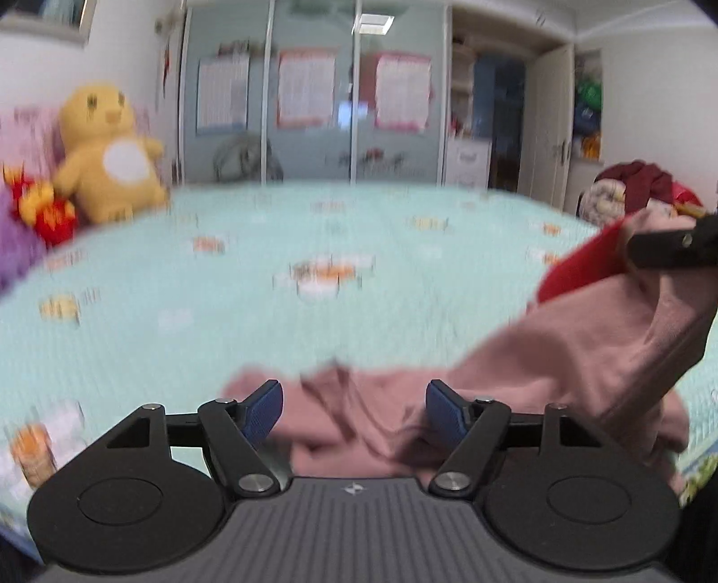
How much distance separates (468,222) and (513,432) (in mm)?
942

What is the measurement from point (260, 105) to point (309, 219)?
1839mm

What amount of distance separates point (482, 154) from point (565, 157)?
0.754 meters

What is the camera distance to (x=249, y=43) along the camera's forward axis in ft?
6.025

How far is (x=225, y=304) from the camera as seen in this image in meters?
0.435

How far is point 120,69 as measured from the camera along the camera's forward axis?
1169 millimetres

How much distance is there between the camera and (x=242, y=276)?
520mm

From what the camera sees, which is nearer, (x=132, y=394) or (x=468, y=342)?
(x=132, y=394)

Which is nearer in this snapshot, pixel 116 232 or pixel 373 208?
pixel 116 232

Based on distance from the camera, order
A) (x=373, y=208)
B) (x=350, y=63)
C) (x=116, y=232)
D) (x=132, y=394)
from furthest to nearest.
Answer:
(x=350, y=63) → (x=373, y=208) → (x=116, y=232) → (x=132, y=394)

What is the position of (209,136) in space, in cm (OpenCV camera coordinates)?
(-109.9, -127.9, 214.5)

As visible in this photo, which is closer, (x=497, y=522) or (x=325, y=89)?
(x=497, y=522)

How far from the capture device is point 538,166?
2.657 m

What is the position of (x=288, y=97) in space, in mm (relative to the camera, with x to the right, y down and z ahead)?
(-479, -1521, 2086)

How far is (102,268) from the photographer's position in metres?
0.542

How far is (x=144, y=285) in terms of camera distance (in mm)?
482

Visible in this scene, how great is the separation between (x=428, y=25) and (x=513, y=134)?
8.348 feet

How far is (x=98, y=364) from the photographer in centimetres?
29.2

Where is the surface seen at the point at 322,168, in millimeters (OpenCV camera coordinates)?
(-233, -1015, 2357)

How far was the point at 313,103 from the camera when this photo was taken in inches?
83.59

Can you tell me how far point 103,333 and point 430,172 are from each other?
248.5cm

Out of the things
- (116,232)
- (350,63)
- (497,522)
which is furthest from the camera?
(350,63)

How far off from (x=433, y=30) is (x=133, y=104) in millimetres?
2178
